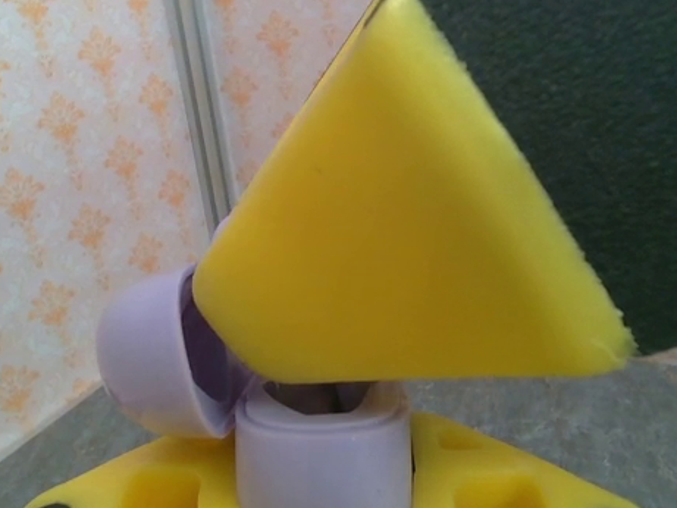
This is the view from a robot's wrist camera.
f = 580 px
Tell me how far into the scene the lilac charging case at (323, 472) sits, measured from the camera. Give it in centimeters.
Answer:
about 6.0 centimeters
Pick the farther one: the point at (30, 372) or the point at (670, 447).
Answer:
the point at (30, 372)
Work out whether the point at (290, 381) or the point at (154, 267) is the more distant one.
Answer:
the point at (154, 267)
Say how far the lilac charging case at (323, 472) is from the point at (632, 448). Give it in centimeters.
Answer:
about 50.4 centimeters
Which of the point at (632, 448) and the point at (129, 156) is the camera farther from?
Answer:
the point at (129, 156)
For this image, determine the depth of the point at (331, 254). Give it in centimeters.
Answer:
about 5.2 centimeters
